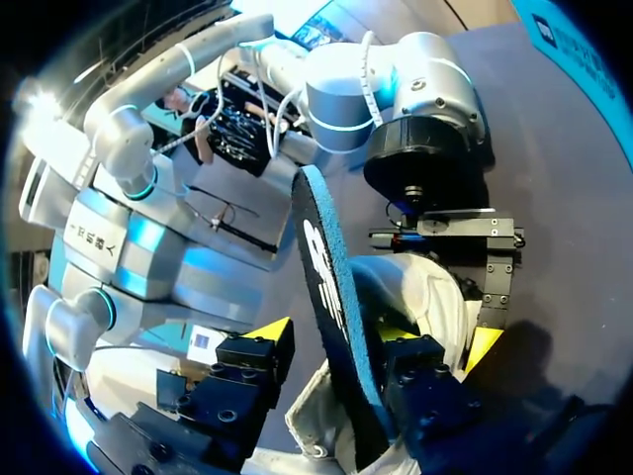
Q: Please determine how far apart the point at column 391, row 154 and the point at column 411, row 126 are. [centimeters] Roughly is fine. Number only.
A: 2
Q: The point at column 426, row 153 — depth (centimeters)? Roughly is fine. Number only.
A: 9
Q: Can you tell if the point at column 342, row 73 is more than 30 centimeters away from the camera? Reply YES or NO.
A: NO.
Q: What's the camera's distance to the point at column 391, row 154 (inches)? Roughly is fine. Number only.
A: 4
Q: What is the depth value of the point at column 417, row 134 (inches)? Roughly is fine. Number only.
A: 4
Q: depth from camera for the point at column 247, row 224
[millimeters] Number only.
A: 2200
